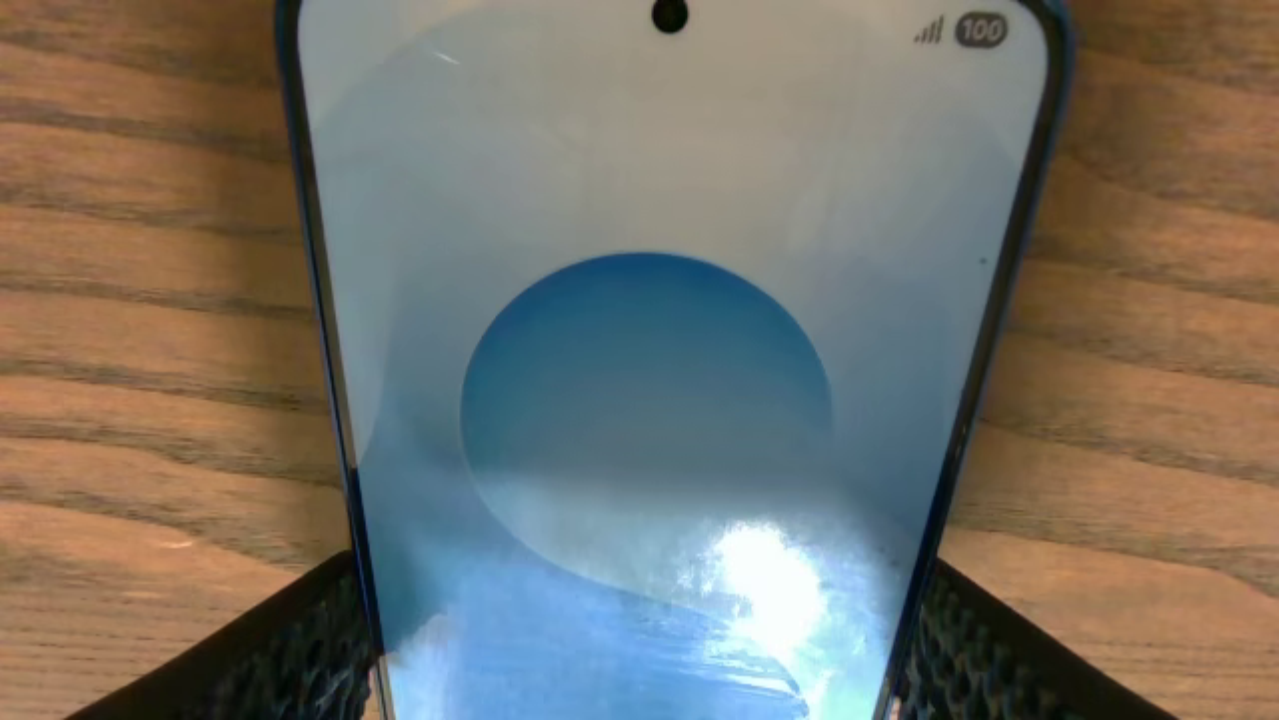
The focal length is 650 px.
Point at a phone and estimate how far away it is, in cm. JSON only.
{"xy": [668, 207], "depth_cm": 6.5}
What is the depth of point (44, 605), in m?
0.099
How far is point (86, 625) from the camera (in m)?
0.101
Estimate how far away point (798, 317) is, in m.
0.070
